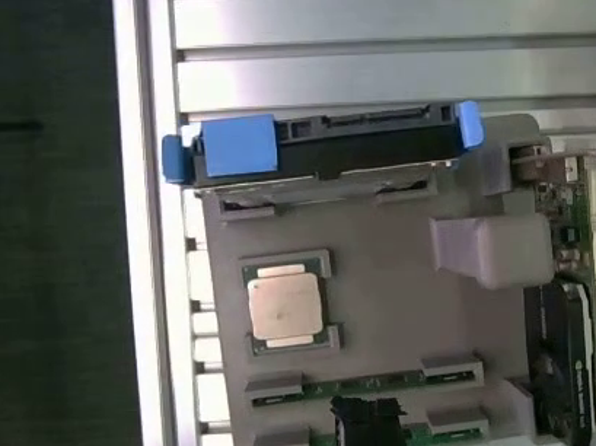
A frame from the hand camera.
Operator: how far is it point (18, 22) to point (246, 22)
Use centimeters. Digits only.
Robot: 109.0
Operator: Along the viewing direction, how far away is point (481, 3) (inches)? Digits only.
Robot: 14.5
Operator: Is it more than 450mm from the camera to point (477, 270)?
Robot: nope
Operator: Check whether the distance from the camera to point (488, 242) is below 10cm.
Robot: nope
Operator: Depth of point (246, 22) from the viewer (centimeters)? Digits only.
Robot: 37.4
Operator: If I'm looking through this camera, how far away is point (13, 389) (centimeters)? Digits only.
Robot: 125.5
